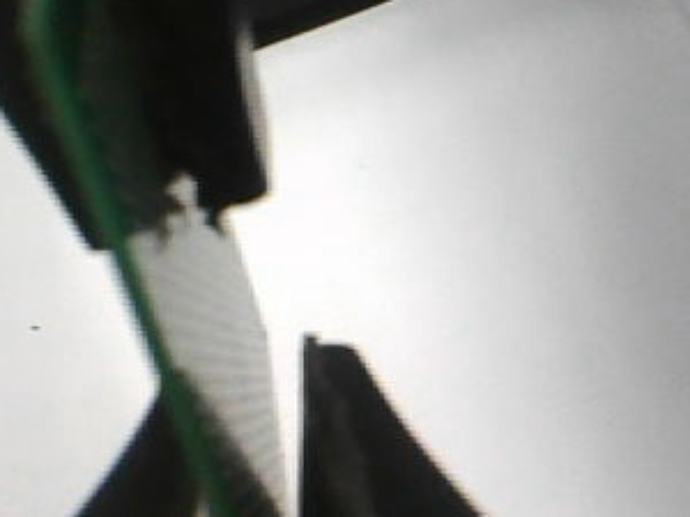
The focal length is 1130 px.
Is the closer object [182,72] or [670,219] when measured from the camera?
[182,72]

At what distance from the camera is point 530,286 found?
0.291 metres

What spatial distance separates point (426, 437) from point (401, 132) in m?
0.085

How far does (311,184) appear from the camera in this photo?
12.32 inches

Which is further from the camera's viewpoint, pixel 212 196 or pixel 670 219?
pixel 670 219

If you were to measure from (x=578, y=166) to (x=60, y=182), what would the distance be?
0.216 metres

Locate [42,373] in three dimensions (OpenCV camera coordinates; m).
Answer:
(-0.081, 0.031, 0.302)

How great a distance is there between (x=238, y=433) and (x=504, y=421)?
0.184 m

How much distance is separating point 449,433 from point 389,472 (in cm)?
19.1

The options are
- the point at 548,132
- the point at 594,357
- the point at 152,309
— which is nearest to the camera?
the point at 152,309

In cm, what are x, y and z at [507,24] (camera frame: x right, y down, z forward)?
(4.6, -6.7, 32.3)

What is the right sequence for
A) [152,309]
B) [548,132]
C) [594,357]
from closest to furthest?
[152,309], [594,357], [548,132]

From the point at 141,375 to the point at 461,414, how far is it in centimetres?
8.3

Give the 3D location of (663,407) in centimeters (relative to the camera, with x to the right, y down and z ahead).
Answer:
(7.2, 3.3, 27.4)

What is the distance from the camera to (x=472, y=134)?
1.019 ft

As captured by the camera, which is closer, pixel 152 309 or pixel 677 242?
pixel 152 309

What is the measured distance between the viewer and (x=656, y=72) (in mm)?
309

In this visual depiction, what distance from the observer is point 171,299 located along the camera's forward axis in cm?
8.4

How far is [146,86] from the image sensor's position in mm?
91

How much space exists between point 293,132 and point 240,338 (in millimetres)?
205

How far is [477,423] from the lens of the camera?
0.279m

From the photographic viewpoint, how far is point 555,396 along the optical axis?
27.9cm

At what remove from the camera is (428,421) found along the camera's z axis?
28.1 cm
